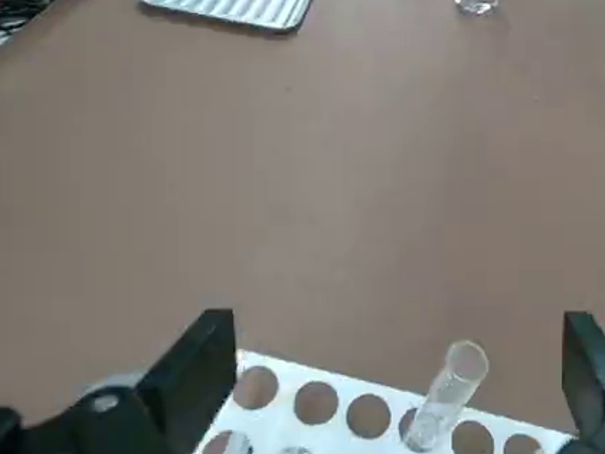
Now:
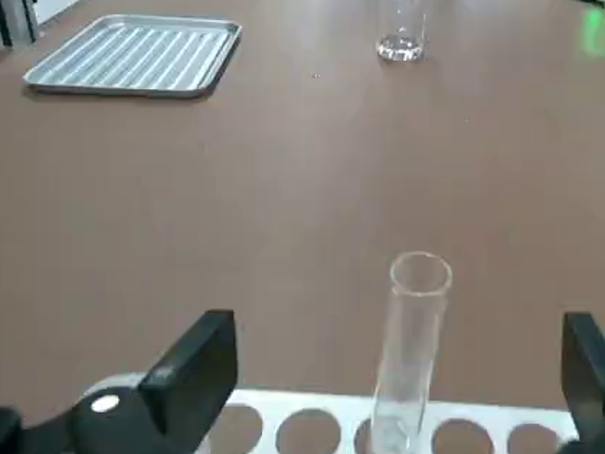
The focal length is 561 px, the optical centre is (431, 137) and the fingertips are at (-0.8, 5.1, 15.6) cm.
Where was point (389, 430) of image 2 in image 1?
[430, 423]
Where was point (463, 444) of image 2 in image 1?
[474, 440]
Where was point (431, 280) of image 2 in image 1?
[474, 370]
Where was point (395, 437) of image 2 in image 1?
[432, 428]
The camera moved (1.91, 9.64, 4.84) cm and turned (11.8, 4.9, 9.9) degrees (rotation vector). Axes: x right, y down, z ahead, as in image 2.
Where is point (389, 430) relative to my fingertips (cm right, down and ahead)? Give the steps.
Match in image 1: (430, 423)
Lens distortion: small
Without the rotation = (430, 423) rotated by (-11.8, -4.9, -9.9) degrees = (446, 587)
Shift in y = 587 - 430 = 157 px
Pixels from centre = 587 - 137 = 450 px
Depth = (focal length * move down - pixels from centre * move ahead) / shift = (561 * 9.64 - 450 * 4.84) / 157 = (5408.04 - 2178) / 157 = 3230.04 / 157 = 20.6 cm
Right of the camera = (x - centre x) * depth / focal length = (389 - 431) * 20.6 / 561 = -1.5 cm
Down from the camera = (y - centre y) * depth / focal length = (430 - 137) * 20.6 / 561 = 10.8 cm
From the fingertips = (right, down, depth) - fingertips = (-1.5, 10.8, 20.6) - (-0.8, 5.1, 15.6) = (-0.7, 5.7, 5.0) cm
Is that point where the fingertips would close? no
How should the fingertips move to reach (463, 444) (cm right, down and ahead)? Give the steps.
Match in image 1: (474, 440)
Lens distortion: small
Without the rotation = (474, 440) rotated by (-11.8, -4.9, -9.9) degrees = (498, 597)
Shift in y = 597 - 444 = 153 px
Pixels from centre = 597 - 137 = 460 px
Depth = (focal length * move down - pixels from centre * move ahead) / shift = (561 * 9.64 - 460 * 4.84) / 153 = (5408.04 - 2226.4) / 153 = 3181.64 / 153 = 20.8 cm
Right of the camera = (x - centre x) * depth / focal length = (463 - 431) * 20.8 / 561 = 1.2 cm
Down from the camera = (y - centre y) * depth / focal length = (444 - 137) * 20.8 / 561 = 11.4 cm
From the fingertips = (right, down, depth) - fingertips = (1.2, 11.4, 20.8) - (-0.8, 5.1, 15.6) = (2.0, 6.3, 5.2) cm
Is that point where the fingertips would close? no
